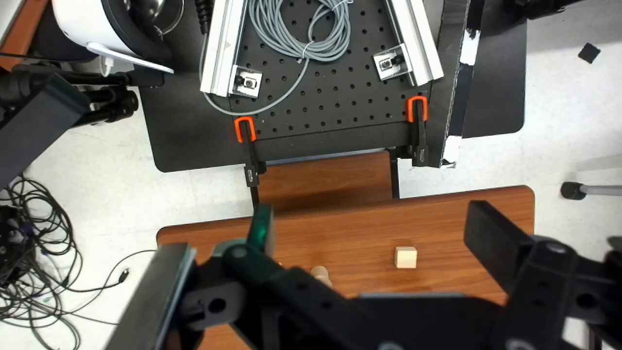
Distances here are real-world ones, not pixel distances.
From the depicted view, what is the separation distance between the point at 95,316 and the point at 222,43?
137.6cm

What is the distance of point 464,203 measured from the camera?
1.834ft

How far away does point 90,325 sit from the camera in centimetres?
141.5

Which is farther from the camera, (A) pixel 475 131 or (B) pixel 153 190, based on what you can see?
(B) pixel 153 190

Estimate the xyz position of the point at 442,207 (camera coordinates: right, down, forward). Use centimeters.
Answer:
(20.6, 4.9, 55.9)

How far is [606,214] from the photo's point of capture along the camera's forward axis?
1270 millimetres

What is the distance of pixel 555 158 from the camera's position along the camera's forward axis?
1233 millimetres

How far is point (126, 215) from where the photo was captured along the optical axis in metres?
1.322

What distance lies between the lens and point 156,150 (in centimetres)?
58.4

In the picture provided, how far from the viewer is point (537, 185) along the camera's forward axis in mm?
1253

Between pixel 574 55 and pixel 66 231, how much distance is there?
187.0 cm

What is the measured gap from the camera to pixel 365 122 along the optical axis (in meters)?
0.553

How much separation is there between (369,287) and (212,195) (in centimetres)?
85.6

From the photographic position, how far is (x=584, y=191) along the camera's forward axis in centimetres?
119.0

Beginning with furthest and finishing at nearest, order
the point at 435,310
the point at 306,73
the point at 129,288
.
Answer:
the point at 129,288, the point at 306,73, the point at 435,310

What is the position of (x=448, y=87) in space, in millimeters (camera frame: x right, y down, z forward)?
(203, -132, 526)

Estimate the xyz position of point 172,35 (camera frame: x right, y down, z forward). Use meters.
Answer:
(-0.211, -0.214, 0.542)

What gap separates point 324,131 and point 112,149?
1.019 meters

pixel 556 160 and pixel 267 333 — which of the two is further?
pixel 556 160

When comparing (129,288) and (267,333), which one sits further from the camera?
(129,288)

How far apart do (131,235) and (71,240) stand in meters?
0.231

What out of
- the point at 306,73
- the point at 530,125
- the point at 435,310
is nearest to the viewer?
the point at 435,310
